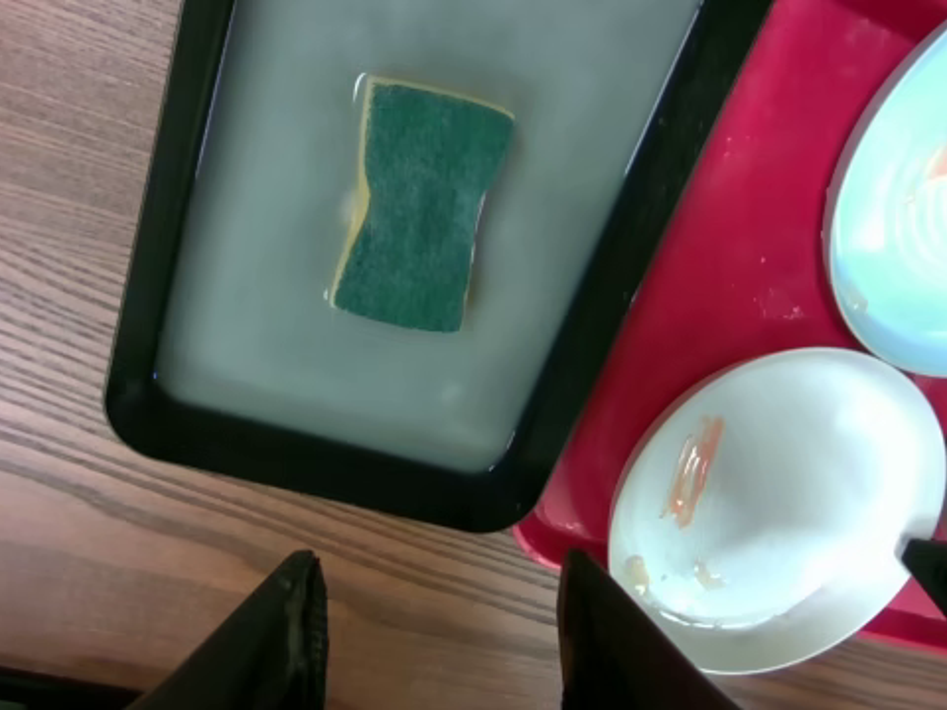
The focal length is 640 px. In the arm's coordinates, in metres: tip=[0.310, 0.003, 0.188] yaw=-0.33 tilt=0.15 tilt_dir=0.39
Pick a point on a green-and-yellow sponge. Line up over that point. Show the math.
Green-and-yellow sponge: pixel (435, 135)
Spot straight below the gripper: (394, 292)
Offset right in the picture ≈ 0.016 m
Offset up in the picture ≈ 0.059 m
Picture right, in the arm's axes = (cos(yaw), sin(yaw)) = (cos(-0.33), sin(-0.33)) = (0.946, -0.324)
Picture up, in the arm's axes = (-sin(yaw), cos(yaw)) = (0.324, 0.946)
Move = offset right · picture right + offset up · picture up = 0.016 · (0.946, -0.324) + 0.059 · (0.324, 0.946) = (0.034, 0.051) m
Target = tip + move = (0.310, 0.003) + (0.034, 0.051) = (0.344, 0.054) m
Distance to move = √(0.034² + 0.051²) = 0.061 m
Lined up before the move (within 0.02 m)? 0.061 ≥ 0.02, so no
